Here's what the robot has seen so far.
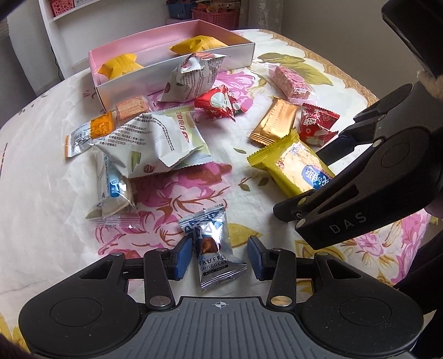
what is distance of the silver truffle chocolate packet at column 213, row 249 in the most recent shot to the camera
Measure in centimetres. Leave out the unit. 14.9
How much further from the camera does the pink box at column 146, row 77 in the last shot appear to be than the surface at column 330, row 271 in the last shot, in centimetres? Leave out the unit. 15.8
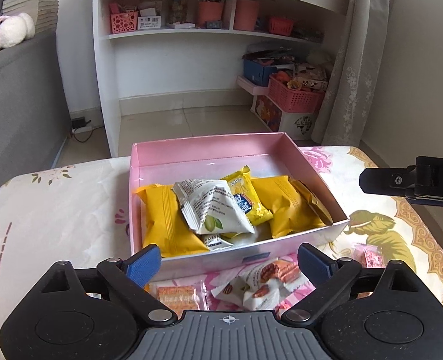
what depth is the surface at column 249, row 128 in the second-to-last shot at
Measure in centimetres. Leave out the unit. 23.0
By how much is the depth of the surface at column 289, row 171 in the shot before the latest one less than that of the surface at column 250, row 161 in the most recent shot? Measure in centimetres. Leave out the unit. 21.9
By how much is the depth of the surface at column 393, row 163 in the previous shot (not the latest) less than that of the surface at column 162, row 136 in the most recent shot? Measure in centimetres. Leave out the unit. 94.1
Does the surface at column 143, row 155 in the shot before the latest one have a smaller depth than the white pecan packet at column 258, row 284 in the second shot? Yep
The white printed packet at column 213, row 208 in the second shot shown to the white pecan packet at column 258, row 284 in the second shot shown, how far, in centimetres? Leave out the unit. 9.3
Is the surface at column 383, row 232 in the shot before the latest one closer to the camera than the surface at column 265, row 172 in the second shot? Yep
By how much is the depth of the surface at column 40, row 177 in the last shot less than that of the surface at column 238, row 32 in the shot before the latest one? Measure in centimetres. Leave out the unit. 9.1
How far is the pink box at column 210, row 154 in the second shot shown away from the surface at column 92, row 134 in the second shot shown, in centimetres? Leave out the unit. 85.1
